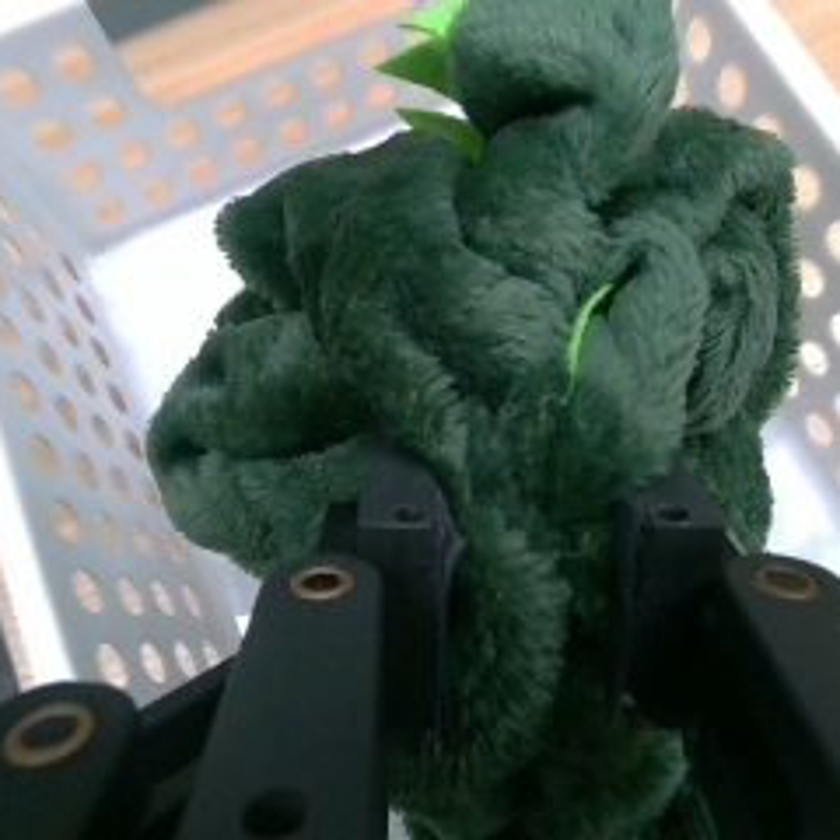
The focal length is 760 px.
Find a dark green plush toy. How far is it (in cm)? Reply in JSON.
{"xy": [516, 302], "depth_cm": 7.3}
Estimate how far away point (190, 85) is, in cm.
19.6
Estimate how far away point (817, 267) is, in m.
0.161
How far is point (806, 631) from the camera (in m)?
0.064
